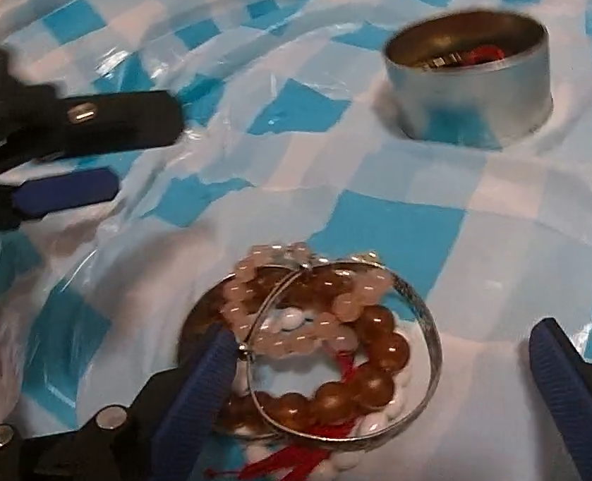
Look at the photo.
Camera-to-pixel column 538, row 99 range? 198 mm
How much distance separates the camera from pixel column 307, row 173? 216 mm
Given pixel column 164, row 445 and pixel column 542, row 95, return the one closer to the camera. pixel column 164, row 445
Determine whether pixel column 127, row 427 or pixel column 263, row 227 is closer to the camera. pixel column 127, row 427
